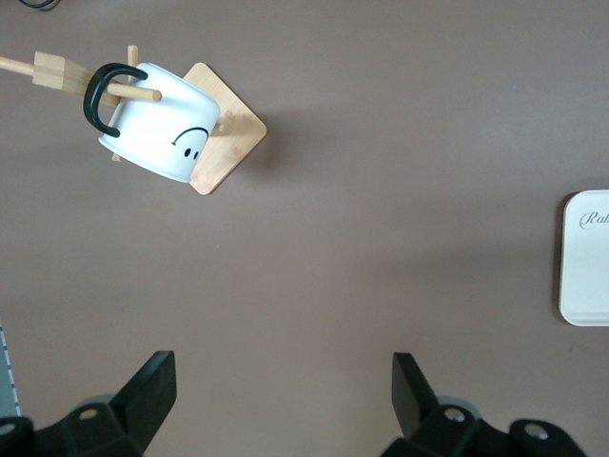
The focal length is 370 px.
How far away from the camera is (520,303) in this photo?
0.61 metres

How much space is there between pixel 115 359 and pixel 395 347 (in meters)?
0.52

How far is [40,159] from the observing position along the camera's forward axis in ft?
2.16

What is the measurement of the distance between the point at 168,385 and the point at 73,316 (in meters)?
0.68

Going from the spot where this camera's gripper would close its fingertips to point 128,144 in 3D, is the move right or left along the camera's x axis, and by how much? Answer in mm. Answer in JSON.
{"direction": "left", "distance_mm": 151}

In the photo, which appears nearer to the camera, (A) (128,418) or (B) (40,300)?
(A) (128,418)

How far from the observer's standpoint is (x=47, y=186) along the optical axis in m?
0.67

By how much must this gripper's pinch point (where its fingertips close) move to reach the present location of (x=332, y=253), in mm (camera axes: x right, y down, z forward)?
(53, -26, 468)

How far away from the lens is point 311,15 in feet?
1.92

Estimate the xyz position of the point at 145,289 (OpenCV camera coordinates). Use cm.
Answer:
(-29.8, 10.5, 67.3)

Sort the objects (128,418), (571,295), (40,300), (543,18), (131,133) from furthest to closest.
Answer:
(40,300)
(571,295)
(543,18)
(131,133)
(128,418)

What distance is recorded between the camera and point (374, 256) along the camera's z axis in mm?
626

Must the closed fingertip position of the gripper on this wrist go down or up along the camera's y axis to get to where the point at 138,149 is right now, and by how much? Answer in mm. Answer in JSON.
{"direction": "up", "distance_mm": 137}

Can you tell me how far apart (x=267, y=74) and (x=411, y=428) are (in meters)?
0.59

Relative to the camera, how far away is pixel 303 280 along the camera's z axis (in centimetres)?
64.3

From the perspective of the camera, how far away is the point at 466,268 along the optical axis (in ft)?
2.02

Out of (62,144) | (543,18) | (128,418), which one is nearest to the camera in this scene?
(128,418)

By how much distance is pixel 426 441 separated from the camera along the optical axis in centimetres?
9.0

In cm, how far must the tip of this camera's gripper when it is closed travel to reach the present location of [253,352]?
53.6

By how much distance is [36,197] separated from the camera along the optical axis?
26.37 inches

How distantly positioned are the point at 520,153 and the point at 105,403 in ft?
2.11

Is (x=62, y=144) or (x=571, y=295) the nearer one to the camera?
(x=571, y=295)

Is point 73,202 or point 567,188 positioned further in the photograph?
point 73,202

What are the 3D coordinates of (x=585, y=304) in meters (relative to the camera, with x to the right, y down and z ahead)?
(0.456, 0.118, 0.600)

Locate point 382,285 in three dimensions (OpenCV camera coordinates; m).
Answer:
(0.127, 0.090, 0.631)

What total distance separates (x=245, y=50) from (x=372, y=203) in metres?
0.33

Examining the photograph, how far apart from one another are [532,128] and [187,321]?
0.67m
